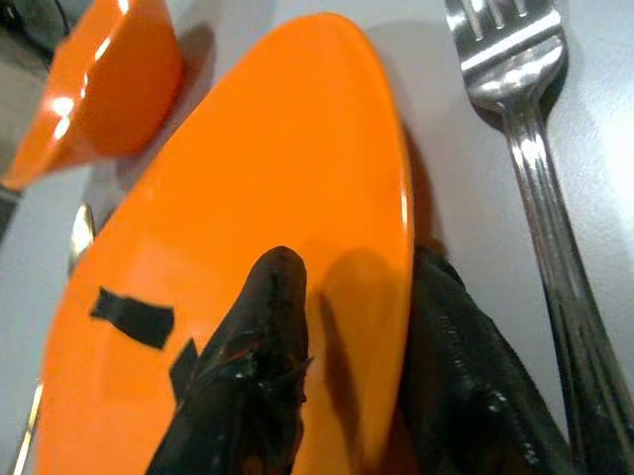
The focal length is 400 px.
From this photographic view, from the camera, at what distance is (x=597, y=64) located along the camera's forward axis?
0.089 metres

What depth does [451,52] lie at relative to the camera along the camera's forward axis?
115mm

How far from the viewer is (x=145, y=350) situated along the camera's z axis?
0.180 m

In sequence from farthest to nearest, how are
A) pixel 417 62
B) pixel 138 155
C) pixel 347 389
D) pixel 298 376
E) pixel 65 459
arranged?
pixel 138 155 → pixel 65 459 → pixel 417 62 → pixel 347 389 → pixel 298 376

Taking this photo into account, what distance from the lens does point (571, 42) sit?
94 millimetres

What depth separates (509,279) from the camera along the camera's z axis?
8.7 centimetres

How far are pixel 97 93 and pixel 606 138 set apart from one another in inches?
9.35

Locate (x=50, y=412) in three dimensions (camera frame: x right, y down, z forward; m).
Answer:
(-0.143, 0.096, 0.213)

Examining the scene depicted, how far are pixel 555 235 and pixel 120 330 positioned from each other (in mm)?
199

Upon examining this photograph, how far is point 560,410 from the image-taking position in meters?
0.073

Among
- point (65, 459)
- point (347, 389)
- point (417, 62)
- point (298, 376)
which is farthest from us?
point (65, 459)

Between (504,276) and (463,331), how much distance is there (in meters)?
0.028

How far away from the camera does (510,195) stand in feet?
0.303

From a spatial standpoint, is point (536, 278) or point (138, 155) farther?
point (138, 155)

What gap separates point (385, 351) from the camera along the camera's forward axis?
2.95 inches

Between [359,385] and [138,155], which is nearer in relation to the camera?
[359,385]

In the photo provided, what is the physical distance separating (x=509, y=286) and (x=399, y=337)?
30mm

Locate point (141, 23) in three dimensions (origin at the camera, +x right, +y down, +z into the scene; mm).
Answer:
(-100, -120, 227)

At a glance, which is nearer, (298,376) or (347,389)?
(298,376)

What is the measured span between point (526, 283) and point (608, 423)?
28 mm

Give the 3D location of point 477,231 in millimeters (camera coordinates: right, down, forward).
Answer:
(38, 0, 95)

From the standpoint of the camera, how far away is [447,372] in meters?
0.063
